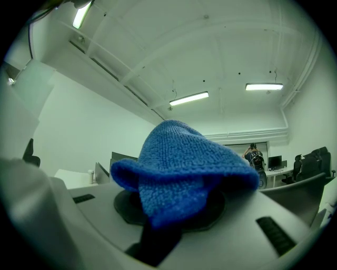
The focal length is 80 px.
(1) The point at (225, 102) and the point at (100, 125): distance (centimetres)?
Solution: roughly 401 centimetres
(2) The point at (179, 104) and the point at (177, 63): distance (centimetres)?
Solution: roughly 161 centimetres
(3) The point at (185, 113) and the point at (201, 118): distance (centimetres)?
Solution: roughly 79 centimetres
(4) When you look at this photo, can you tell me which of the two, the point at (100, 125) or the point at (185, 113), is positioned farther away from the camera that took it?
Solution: the point at (185, 113)
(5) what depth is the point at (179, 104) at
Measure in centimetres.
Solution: roughly 315 centimetres
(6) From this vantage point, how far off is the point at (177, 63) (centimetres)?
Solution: roughly 168 centimetres
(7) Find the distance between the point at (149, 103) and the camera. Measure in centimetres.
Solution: roughly 332 centimetres
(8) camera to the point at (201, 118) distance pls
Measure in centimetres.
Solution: roughly 318 centimetres
